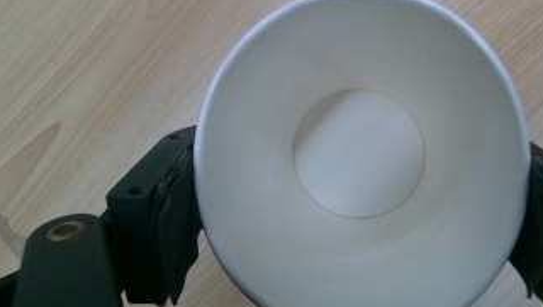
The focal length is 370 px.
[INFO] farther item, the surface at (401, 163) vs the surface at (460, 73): surface at (401, 163)
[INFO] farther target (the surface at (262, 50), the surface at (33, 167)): surface at (33, 167)
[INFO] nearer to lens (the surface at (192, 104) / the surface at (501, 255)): surface at (501, 255)
